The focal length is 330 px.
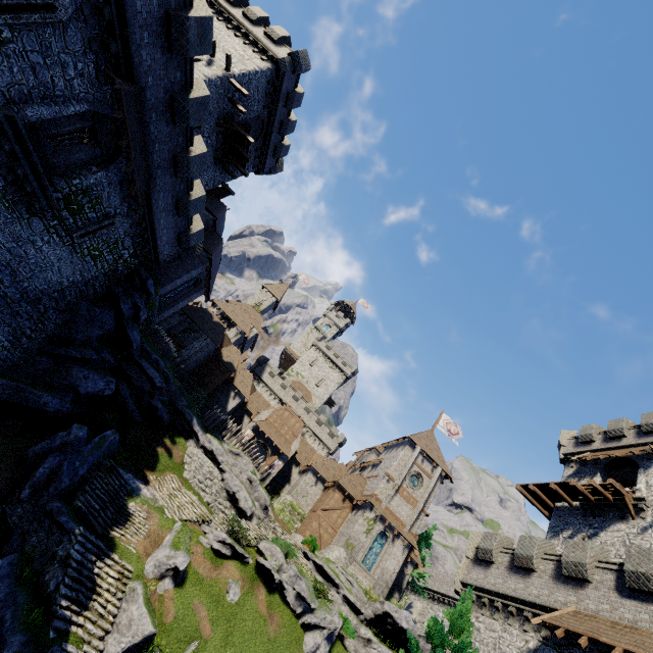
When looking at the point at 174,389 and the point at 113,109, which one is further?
the point at 174,389

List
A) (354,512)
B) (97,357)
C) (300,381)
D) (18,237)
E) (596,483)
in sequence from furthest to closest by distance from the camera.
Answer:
(300,381)
(354,512)
(596,483)
(97,357)
(18,237)

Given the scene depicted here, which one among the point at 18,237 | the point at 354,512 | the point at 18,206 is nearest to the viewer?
the point at 18,206

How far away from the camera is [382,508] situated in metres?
34.7

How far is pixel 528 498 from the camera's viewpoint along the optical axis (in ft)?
96.4

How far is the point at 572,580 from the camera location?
16.4 m

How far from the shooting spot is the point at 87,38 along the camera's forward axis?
11250 millimetres

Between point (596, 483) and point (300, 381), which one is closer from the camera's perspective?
point (596, 483)

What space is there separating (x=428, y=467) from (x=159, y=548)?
29733 millimetres

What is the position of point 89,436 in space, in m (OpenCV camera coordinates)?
(-14.94, 6.91, 20.56)

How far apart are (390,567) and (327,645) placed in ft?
40.4

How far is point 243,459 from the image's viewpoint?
30.6m

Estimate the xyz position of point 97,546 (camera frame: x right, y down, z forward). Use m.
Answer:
(-11.11, 10.66, 15.84)

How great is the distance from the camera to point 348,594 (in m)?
28.2

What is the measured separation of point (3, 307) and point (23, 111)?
9.66 meters

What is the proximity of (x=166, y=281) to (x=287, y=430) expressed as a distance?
23925 millimetres

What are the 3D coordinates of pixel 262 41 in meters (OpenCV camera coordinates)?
(-5.06, -22.61, 25.89)

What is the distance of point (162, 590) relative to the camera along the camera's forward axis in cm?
1723

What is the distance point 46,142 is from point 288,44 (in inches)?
915

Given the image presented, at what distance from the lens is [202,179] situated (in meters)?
28.9

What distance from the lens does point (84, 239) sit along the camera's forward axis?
17.0 metres

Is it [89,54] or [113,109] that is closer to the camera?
[89,54]

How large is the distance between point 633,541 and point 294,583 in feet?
74.1
